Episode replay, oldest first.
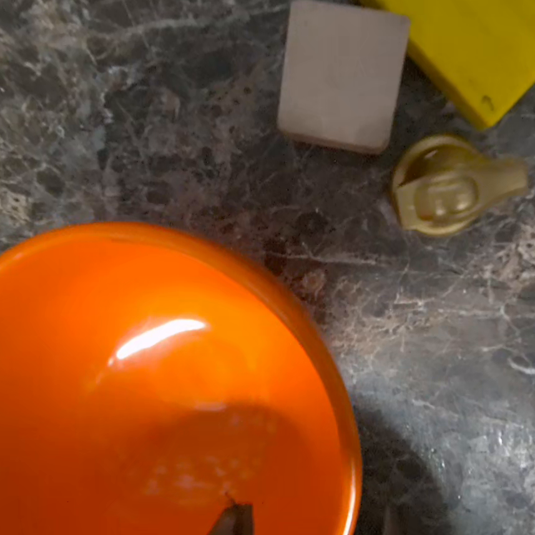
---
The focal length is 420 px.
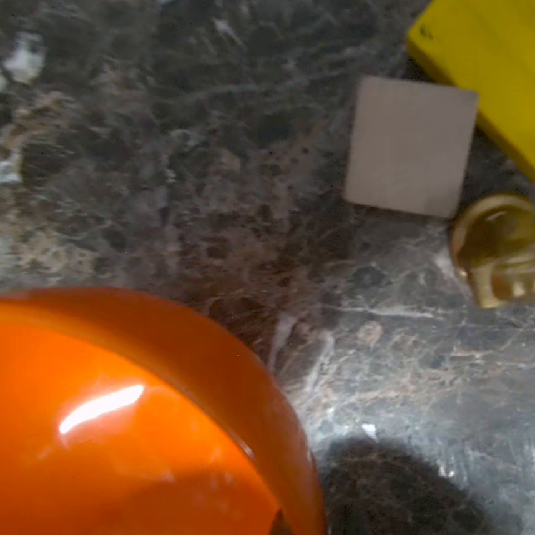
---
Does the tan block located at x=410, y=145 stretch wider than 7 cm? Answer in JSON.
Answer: {"answer": false}
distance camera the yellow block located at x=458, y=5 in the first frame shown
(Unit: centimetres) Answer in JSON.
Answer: {"answer_cm": 11.4}
